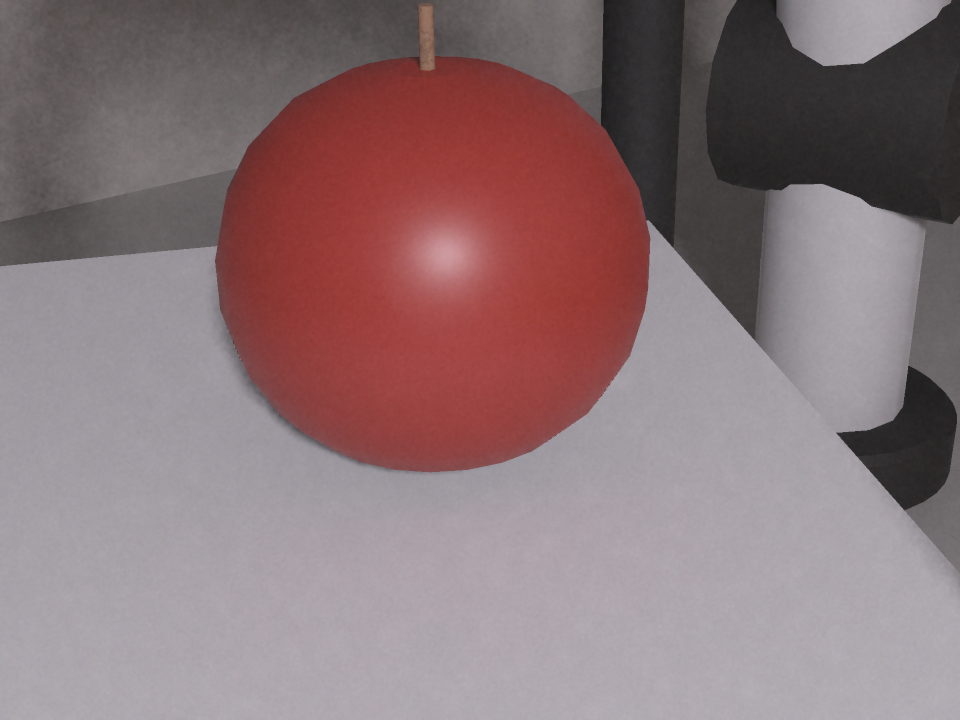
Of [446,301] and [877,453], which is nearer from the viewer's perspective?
[446,301]

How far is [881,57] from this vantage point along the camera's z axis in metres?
0.599

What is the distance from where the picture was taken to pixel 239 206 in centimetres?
22.9

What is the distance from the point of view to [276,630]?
0.698ft

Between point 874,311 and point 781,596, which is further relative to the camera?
point 874,311

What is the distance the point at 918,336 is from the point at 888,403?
0.184m

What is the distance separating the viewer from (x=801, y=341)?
67.1cm

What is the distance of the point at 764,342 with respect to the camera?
0.693 m

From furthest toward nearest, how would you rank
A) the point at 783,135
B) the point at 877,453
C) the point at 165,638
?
1. the point at 877,453
2. the point at 783,135
3. the point at 165,638

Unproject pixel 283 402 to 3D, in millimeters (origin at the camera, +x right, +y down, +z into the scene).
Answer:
(-32, 7, 233)

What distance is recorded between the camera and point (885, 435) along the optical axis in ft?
2.236

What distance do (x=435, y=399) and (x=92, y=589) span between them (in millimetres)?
60

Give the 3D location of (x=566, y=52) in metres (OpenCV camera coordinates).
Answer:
(0.077, -0.275, 1.296)

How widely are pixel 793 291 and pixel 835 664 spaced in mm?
477

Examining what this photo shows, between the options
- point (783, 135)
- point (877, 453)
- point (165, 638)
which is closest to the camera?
point (165, 638)

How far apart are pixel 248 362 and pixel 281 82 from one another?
0.939 metres

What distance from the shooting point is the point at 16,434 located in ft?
0.875

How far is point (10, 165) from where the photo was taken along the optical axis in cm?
103.9

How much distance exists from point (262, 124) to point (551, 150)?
37.55 inches

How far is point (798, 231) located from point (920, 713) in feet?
1.566

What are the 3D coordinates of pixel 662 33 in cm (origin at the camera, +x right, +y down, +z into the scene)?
(4.2, -7.6, 33.7)

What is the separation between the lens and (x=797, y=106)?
0.617 metres
